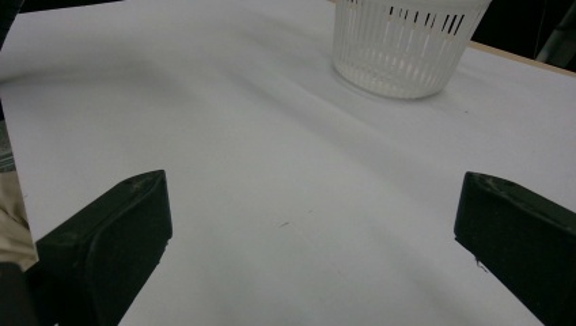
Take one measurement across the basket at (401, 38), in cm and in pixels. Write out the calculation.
True span ≈ 12.1 cm
Edge pixels: (333, 48), (463, 48)
Apparent span = 463 - 333 = 130 px
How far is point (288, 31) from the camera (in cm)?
42.2
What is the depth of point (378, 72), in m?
0.278
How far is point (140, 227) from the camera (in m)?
0.071
